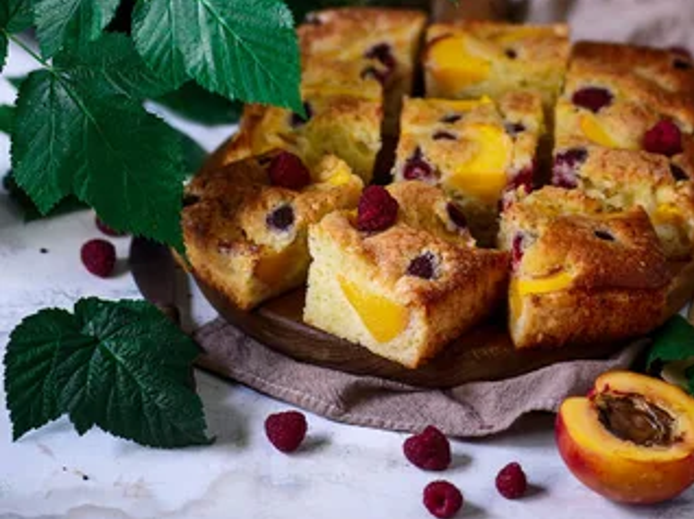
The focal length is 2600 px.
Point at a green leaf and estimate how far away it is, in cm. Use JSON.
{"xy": [99, 142], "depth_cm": 108.8}
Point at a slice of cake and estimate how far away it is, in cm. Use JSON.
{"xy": [398, 278], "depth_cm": 111.7}
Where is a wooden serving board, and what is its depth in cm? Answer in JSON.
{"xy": [441, 369], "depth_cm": 111.9}
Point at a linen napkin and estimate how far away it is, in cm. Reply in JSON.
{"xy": [540, 387], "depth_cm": 111.1}
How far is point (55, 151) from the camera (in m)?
1.087
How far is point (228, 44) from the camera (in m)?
1.060
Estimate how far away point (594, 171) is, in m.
1.194
